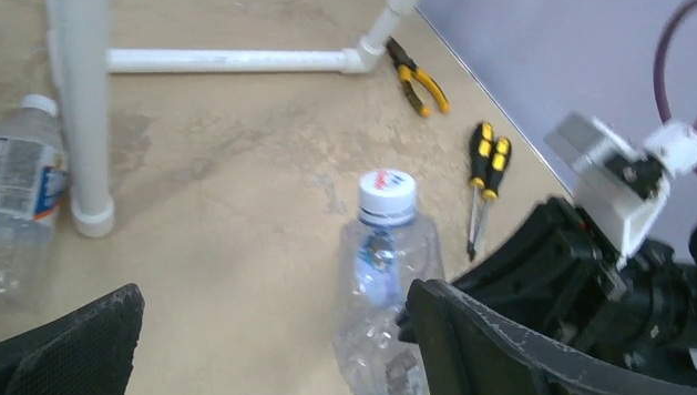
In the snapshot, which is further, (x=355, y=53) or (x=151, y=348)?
(x=355, y=53)

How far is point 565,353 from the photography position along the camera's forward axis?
0.093 metres

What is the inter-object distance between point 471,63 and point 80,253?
2.223 ft

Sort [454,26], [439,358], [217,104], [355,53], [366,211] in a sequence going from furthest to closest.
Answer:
[454,26], [355,53], [217,104], [366,211], [439,358]

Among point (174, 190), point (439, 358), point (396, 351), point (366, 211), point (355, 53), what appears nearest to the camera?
point (439, 358)

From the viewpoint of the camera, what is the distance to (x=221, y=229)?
1.589ft

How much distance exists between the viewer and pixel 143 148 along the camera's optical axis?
0.491 meters

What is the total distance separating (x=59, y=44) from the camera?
0.233 meters

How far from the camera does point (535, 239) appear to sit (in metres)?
0.286

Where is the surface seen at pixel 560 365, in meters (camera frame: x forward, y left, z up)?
(0.084, -0.036, -0.029)

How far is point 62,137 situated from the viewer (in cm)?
43.9

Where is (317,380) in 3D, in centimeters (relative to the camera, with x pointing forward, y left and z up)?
(45.3, 3.0, -17.6)

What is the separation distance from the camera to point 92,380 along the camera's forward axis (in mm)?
104

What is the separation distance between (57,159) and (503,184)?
1.812 ft

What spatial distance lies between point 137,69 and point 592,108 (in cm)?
62.1

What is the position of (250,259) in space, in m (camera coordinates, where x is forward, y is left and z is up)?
(0.482, 0.101, -0.063)

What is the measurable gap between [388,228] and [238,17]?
1.575 ft

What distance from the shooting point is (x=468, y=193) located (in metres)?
0.649

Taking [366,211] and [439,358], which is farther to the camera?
[366,211]

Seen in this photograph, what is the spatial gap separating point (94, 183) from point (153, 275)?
122 millimetres

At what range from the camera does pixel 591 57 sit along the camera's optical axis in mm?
693

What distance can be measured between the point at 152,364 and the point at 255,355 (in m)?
0.093

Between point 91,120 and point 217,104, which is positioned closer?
point 91,120
